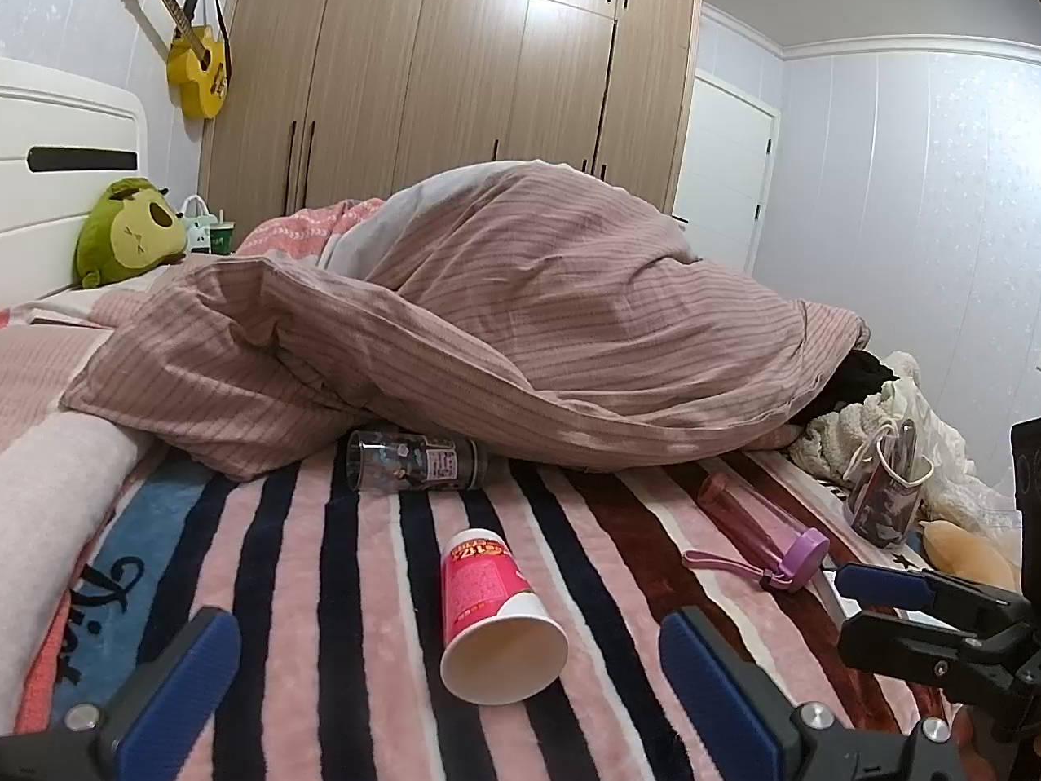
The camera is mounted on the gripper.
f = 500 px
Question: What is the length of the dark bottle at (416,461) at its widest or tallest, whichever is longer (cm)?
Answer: 15.4cm

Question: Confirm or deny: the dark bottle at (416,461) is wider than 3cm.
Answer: yes

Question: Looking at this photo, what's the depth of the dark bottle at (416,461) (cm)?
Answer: 51.5cm

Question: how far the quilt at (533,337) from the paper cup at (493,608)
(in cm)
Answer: 38.1cm

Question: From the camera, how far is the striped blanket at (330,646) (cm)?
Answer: 33.1cm

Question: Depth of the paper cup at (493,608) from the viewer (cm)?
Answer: 29.4cm

